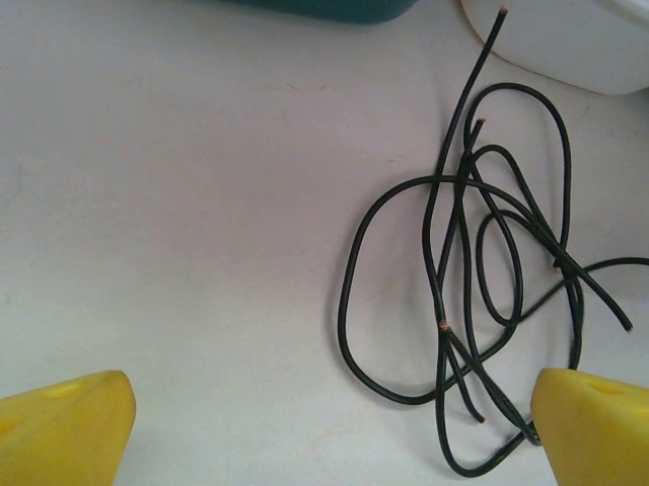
What lateral and vertical jog brings the TCP onto the line toward the white bin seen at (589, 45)? Spell it out. right one hundred seventeen millimetres; up seventy-five millimetres
I need the approach-axis distance from the fingertips to the white bin. Spell it out. one hundred thirty-one millimetres
